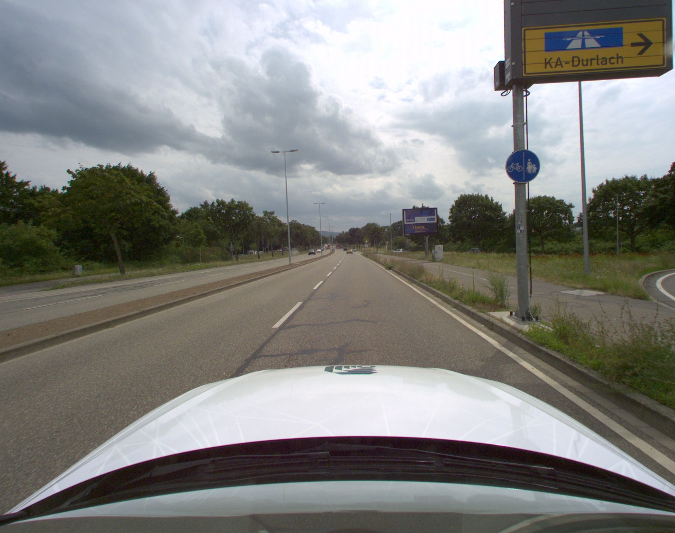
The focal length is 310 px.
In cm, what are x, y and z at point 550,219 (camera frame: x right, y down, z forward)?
(3473, -754, 4921)

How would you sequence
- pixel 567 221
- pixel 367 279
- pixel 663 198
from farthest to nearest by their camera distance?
pixel 567 221 → pixel 663 198 → pixel 367 279

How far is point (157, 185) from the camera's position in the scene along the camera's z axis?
39267 mm

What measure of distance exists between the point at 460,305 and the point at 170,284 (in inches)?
553

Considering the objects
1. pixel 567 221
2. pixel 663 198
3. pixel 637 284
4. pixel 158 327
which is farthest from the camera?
pixel 567 221

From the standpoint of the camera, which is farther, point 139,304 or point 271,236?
point 271,236

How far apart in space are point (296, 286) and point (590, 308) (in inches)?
376

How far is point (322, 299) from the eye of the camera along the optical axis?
30.5 feet

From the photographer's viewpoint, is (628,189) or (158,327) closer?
(158,327)

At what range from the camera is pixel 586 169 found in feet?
38.6

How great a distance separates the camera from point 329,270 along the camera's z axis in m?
21.2

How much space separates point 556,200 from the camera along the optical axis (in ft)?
163

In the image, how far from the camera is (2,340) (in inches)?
203

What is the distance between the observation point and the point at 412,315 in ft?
22.8

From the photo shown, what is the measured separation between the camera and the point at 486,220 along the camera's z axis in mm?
56655

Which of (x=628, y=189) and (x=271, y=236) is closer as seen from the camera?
(x=628, y=189)

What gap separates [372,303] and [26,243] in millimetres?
33088

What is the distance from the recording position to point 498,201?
56748 mm

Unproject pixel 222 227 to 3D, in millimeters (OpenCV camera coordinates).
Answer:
(-17503, -6053, 48091)

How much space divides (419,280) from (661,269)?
1483 cm

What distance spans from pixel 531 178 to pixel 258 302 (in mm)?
7232

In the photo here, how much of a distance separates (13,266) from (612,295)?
1504 inches

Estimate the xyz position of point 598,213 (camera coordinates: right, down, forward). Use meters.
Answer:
(40.09, -8.09, 46.26)
